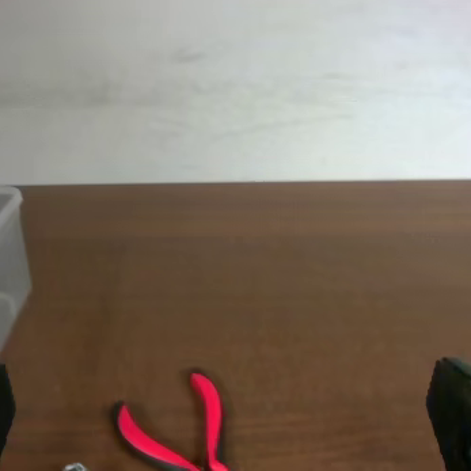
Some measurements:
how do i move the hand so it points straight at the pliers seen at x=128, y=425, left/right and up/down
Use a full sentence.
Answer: Pointing the fingers straight at the pliers seen at x=128, y=425 calls for a shift of 58 mm left and 158 mm down.
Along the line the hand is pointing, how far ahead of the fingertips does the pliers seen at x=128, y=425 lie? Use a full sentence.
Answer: The along-axis distance from the fingertips to the pliers seen at x=128, y=425 works out to 120 mm.
